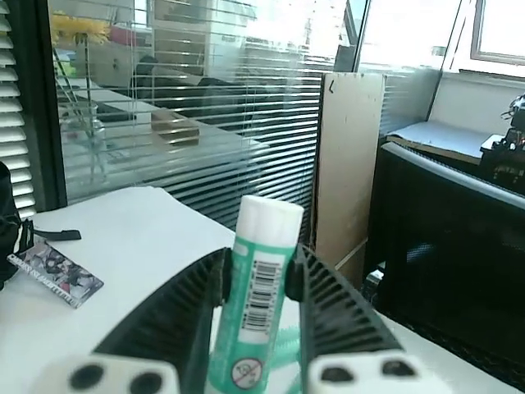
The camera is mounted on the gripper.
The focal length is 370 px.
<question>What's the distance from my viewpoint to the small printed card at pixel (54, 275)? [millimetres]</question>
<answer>Roughly 444 mm from the viewpoint.</answer>
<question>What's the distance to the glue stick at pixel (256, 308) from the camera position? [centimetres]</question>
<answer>Close to 13.0 cm.</answer>
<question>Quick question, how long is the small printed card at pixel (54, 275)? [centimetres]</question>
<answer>around 9.7 cm</answer>
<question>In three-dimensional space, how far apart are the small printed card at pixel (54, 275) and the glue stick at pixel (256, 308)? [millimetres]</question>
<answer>It comes to 408 mm.</answer>
